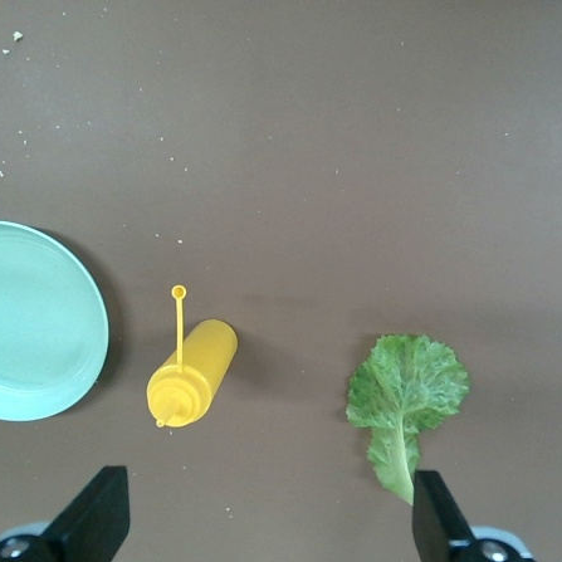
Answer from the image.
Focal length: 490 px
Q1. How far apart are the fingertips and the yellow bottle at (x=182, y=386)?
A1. Approx. 7.7 in

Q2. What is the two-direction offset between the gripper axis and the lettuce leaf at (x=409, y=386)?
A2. Right by 4.5 in; down by 2.3 in

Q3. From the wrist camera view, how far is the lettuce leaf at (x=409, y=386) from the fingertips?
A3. Approx. 13.2 in

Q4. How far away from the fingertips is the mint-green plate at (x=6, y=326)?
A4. Approx. 17.2 in

